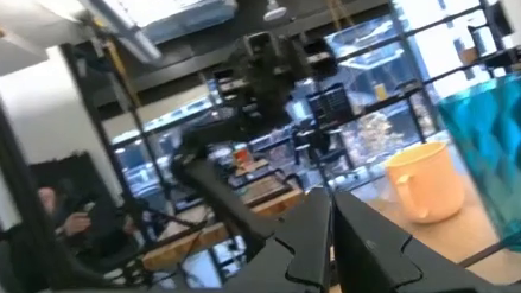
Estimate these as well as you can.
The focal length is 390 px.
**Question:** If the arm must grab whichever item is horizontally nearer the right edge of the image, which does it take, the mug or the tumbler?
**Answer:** the tumbler

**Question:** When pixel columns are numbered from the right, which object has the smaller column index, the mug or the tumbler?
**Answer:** the tumbler

